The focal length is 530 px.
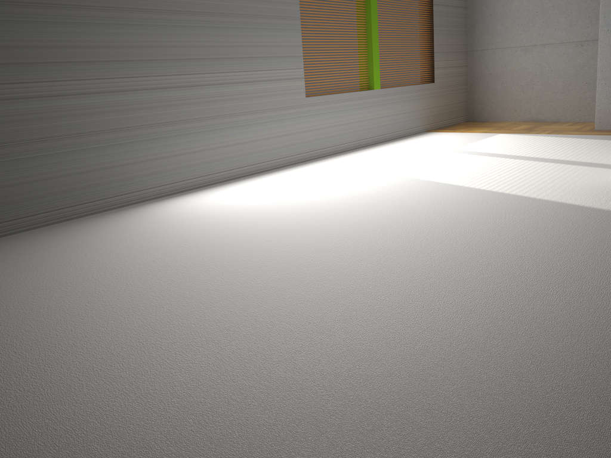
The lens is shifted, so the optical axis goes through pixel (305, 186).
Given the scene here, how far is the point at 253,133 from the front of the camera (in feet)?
16.3

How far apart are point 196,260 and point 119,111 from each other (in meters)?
1.75

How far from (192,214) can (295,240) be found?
1.03m

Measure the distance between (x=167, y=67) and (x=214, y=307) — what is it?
8.68ft

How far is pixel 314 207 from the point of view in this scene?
3.60 meters

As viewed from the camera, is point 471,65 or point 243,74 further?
point 471,65

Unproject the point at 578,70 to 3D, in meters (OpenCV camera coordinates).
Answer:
(3.75, -1.60, 7.24)

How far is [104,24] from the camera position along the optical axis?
12.4 feet

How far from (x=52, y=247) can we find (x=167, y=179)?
1.33m

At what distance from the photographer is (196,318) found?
202 cm

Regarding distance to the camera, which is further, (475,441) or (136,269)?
(136,269)

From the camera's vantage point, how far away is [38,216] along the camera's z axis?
11.7ft

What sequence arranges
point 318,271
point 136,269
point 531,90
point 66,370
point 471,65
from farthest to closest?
1. point 471,65
2. point 531,90
3. point 136,269
4. point 318,271
5. point 66,370

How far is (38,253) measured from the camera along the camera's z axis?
9.85 ft

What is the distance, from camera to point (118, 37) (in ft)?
12.7

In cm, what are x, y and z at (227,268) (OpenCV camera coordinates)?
(-38, 39, 254)

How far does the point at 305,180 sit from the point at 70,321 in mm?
2718

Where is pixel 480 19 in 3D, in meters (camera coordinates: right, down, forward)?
(2.65, -2.53, 7.98)

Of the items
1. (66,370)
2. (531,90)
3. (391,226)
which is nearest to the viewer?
(66,370)

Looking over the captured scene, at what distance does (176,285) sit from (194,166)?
2.23 m

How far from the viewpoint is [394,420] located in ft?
4.44

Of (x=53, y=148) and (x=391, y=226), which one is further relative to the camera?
(x=53, y=148)

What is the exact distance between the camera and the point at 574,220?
114 inches
